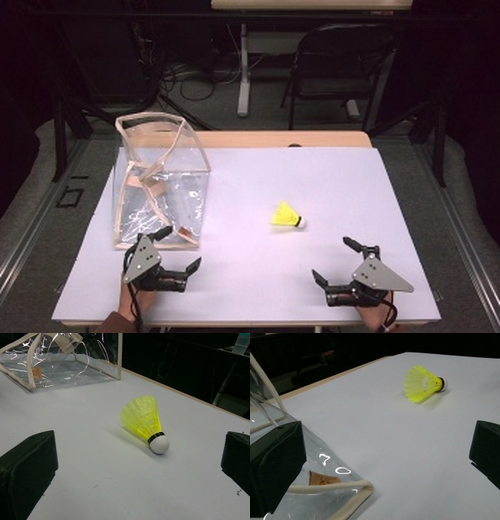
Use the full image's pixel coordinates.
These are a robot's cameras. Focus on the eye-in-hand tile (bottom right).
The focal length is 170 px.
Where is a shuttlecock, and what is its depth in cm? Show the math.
Pixel: (423, 384)
Edges: (411, 401), (429, 372)
Span in pixels = sqrt((429 - 411)^2 + (401 - 372)^2) = 34 px
Physical span ≈ 6.1 cm
Depth = focal length * physical span / span in pixels = 170 * 6.1 / 34 = 30.5 cm
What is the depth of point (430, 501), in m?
0.155
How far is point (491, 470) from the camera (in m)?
0.077
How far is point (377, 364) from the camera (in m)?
0.534
